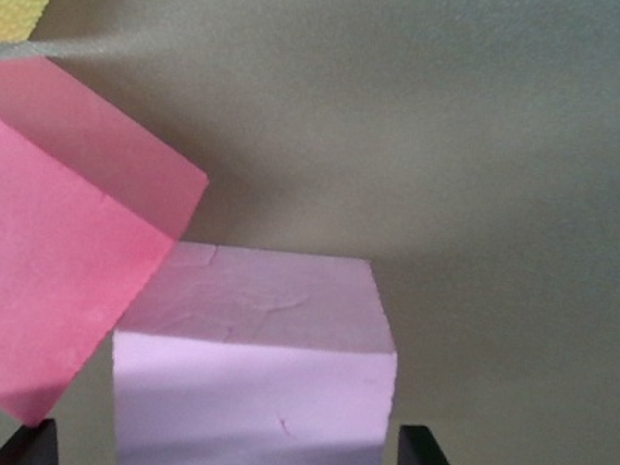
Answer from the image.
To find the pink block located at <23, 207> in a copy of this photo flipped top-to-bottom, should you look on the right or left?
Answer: Left
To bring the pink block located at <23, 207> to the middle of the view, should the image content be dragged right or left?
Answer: Right
